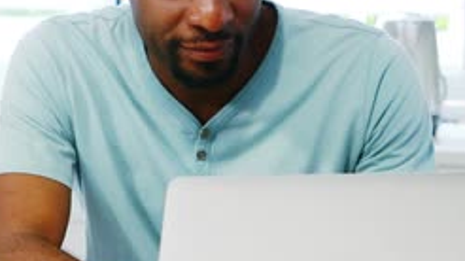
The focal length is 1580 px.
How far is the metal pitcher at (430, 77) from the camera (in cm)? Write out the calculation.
Endpoints: (382, 21), (437, 133)
Real span ≈ 23.3 cm
Span in the image = √((437 - 382)² + (133 - 21)²) = 125 px
Depth = focal length · real span / span in the image = 1580 · 23.3 / 125 = 294.5 cm
